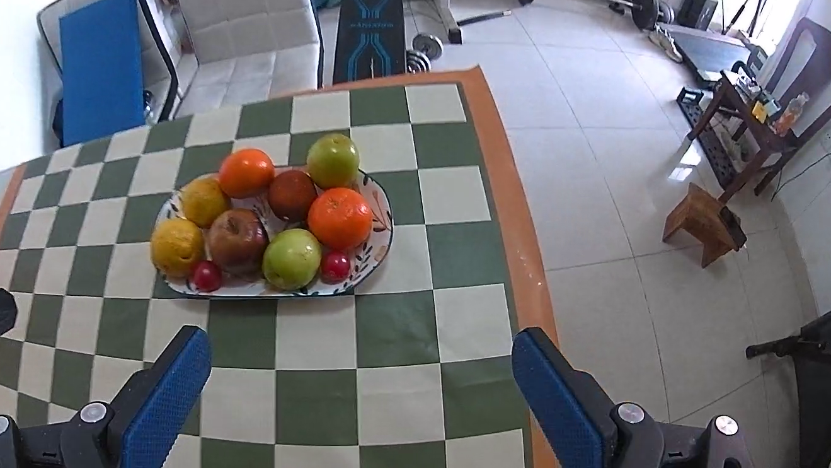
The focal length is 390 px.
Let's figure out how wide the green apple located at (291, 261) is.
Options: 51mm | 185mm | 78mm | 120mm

51mm

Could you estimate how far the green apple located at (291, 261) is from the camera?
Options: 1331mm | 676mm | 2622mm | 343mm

343mm

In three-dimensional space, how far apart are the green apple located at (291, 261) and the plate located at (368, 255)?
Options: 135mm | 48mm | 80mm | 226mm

80mm

